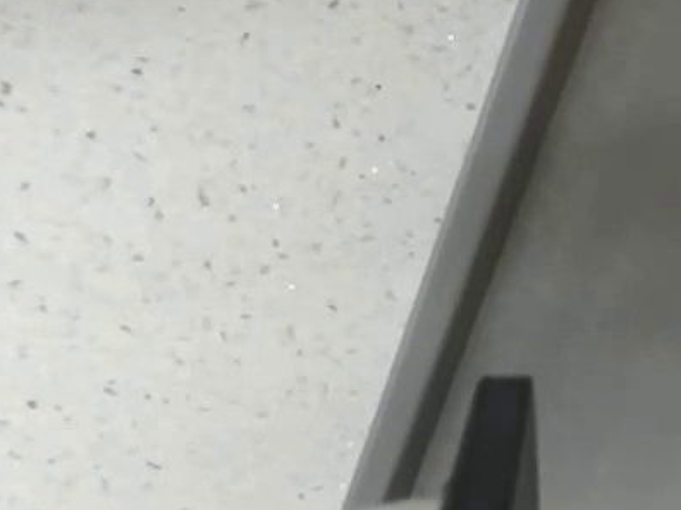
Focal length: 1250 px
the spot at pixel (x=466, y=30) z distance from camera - 0.318 m.
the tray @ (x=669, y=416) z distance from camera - 0.372 m.
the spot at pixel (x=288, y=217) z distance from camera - 0.347 m.
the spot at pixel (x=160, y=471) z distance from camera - 0.392 m.
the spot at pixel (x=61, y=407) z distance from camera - 0.381 m.
